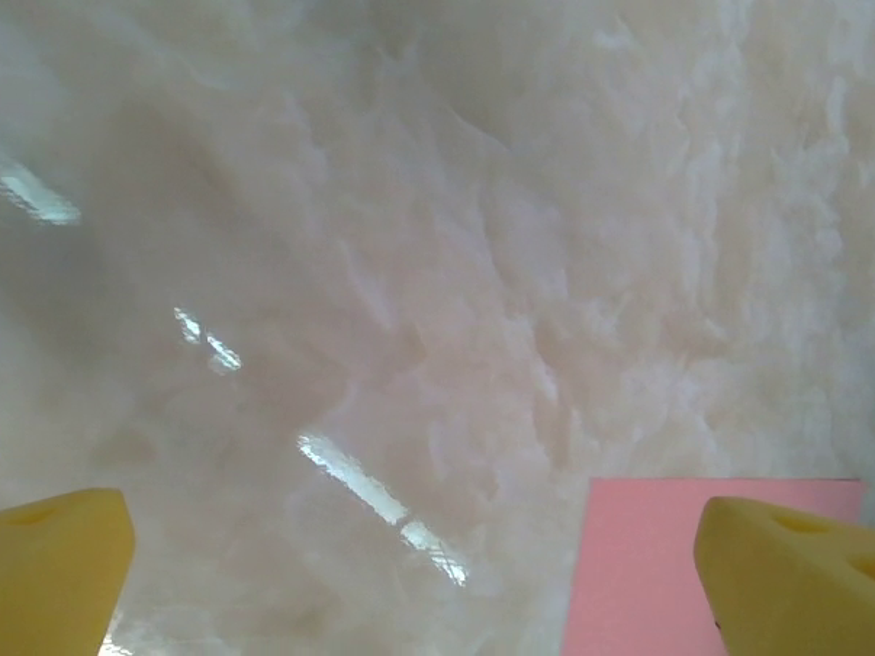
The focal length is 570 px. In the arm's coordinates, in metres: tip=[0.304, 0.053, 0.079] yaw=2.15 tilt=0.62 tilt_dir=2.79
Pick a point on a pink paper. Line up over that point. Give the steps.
Pink paper: pixel (637, 601)
Going straight down, the gripper lands at: (284, 416)
Gap right in the image ≈ 0.140 m
Gap up in the image ≈ -0.093 m
Image right, in the arm's axes = (cos(yaw), sin(yaw)) = (cos(2.15), sin(2.15)) = (-0.547, 0.837)
Image up, in the arm's axes = (-sin(yaw), cos(yaw)) = (-0.837, -0.547)
Move = gap right × image right + gap up × image up = 0.140 × (-0.547, 0.837) + (-0.093) × (-0.837, -0.547) = (0.001, 0.168) m
Goal = tip + move = (0.304, 0.053) + (0.001, 0.168) = (0.305, 0.221) m
Distance to move = √(0.001² + 0.168²) = 0.168 m
Already lined up (within 0.02 m)? 0.168 ≥ 0.02, so no
